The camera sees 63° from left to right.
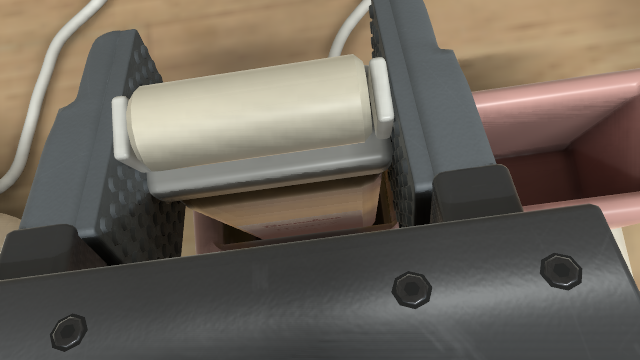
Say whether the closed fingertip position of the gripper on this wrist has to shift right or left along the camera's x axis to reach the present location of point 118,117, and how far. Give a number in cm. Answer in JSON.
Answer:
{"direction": "left", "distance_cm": 2.4}

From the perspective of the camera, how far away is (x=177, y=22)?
0.956 feet

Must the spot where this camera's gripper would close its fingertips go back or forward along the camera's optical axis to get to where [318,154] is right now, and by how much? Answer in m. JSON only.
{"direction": "back", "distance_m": 0.026}

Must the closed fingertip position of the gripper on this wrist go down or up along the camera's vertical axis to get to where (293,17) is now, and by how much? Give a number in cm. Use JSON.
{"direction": "up", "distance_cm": 6.2}

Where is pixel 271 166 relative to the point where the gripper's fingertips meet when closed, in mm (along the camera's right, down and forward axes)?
(3, 23, -25)

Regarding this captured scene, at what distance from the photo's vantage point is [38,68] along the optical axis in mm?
293

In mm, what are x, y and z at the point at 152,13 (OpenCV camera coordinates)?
(-94, -93, 294)

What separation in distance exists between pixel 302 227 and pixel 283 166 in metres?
0.071

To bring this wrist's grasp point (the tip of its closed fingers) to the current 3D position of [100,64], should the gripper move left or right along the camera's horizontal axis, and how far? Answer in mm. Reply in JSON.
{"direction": "left", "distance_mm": 33}

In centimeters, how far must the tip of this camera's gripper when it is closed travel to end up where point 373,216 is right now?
7.5

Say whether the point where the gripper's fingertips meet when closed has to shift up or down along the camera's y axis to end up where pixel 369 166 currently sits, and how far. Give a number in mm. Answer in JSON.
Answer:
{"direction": "down", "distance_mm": 23}

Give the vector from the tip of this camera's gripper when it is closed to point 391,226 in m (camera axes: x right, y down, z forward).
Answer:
(0.034, 0.040, 0.030)

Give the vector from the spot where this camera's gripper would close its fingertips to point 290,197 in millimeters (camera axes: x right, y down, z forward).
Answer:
(6, 30, -11)

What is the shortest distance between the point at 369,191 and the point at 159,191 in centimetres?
4.8

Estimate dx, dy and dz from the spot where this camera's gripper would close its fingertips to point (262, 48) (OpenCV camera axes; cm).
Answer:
(-1.9, -4.5, 15.6)

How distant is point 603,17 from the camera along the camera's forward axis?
0.270m

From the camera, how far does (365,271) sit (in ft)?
0.216

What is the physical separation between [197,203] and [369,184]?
0.038m

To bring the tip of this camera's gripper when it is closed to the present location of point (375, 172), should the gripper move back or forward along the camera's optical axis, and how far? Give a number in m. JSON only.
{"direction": "back", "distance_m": 0.022}

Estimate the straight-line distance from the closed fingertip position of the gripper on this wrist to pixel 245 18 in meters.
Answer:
0.174
